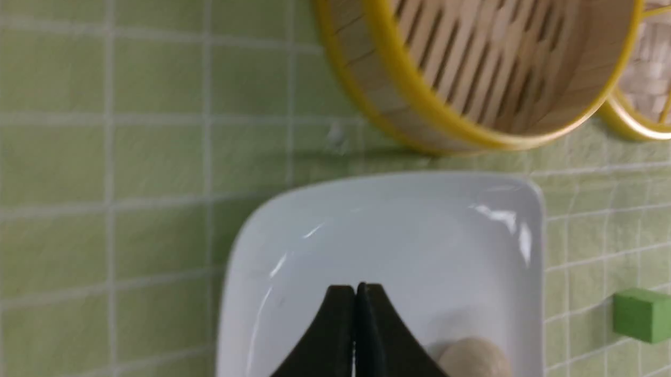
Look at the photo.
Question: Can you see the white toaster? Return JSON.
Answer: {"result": false}

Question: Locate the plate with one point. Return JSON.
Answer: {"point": [398, 230]}

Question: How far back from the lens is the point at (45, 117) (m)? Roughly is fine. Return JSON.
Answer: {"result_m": 0.23}

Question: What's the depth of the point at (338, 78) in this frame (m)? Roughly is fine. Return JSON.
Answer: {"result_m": 0.30}

